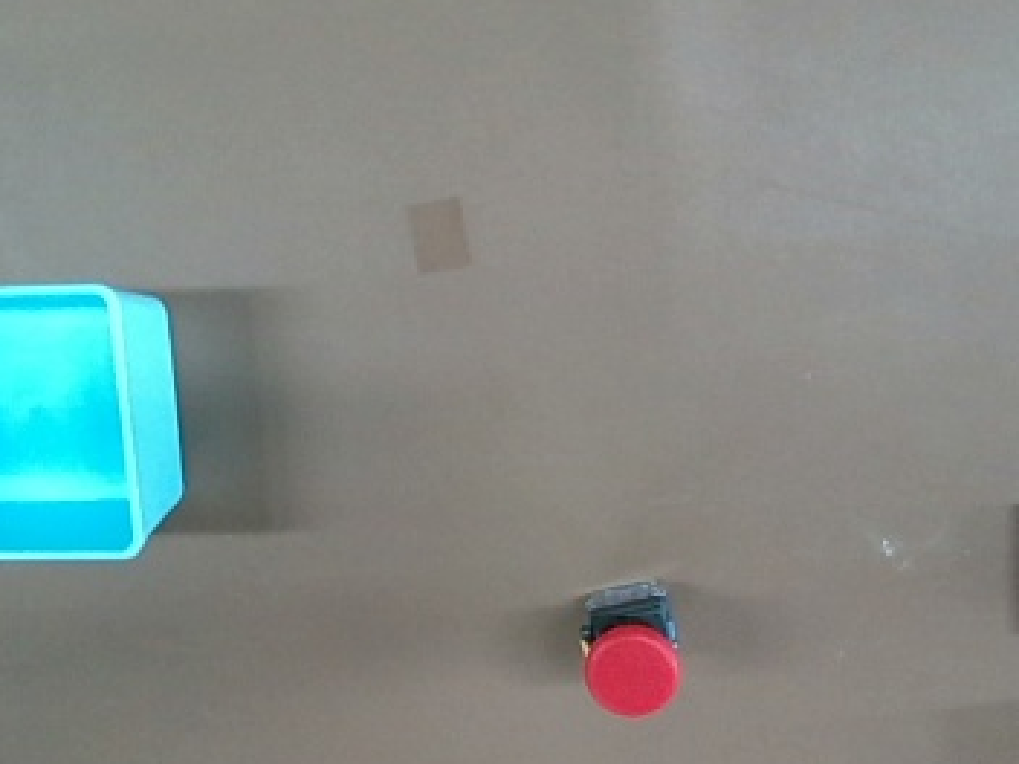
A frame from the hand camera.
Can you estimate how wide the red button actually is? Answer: roughly 3.7 centimeters
